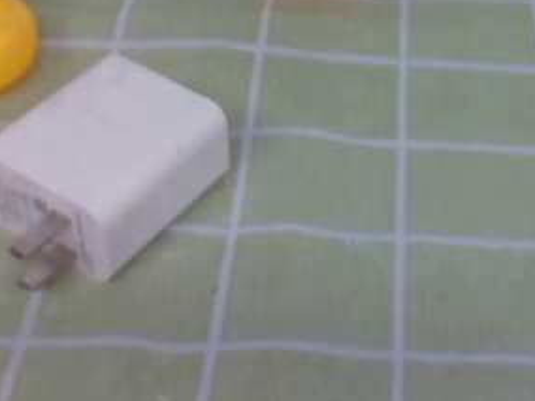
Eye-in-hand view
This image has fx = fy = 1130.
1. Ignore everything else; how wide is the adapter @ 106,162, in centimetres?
6.4 centimetres
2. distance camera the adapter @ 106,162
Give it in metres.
0.309 metres
